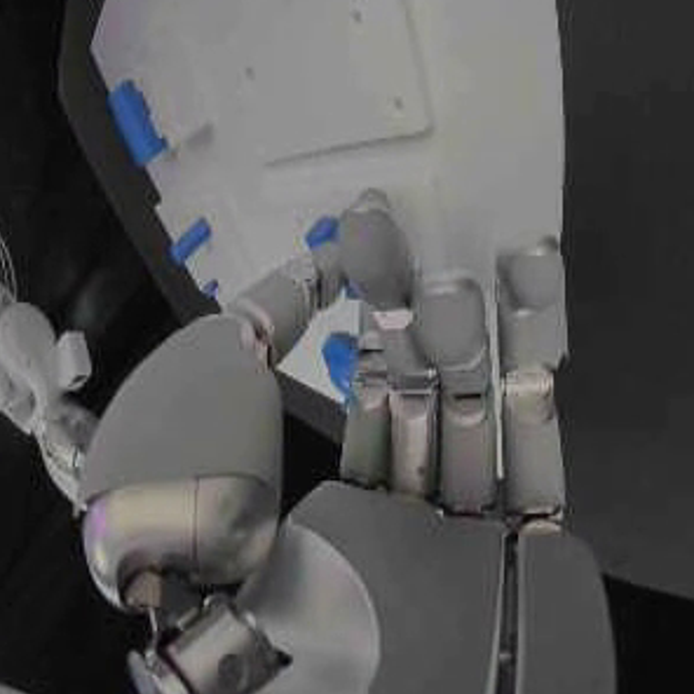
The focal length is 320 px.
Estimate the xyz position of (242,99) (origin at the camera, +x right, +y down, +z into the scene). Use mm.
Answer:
(-58, -109, 148)

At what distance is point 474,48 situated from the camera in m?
0.084

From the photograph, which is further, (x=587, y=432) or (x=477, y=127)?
(x=587, y=432)

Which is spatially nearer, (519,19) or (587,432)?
(519,19)

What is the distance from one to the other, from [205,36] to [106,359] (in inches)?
36.70

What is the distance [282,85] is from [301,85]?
0.012 metres

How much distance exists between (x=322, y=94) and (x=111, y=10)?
0.782 ft

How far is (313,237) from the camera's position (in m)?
0.159

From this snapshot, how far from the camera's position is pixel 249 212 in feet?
0.732

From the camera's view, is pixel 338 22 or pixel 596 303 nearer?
pixel 338 22

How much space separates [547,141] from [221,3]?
15.8 centimetres

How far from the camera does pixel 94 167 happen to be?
51.2cm

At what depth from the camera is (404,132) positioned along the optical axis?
0.111 meters

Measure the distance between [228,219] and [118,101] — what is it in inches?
5.07

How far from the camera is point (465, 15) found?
3.07 inches

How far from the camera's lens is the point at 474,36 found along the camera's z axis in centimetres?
8.1

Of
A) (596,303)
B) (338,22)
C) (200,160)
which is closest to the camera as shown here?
(338,22)

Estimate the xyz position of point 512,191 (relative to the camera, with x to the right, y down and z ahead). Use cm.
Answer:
(6.6, -4.8, 10.9)

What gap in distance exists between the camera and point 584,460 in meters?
0.184

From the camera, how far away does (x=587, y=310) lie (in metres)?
0.125

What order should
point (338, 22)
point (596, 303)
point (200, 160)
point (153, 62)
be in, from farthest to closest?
point (200, 160)
point (153, 62)
point (596, 303)
point (338, 22)

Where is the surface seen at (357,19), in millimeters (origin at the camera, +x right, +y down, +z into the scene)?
(5, -95, 90)

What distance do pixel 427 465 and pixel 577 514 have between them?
23.8 cm
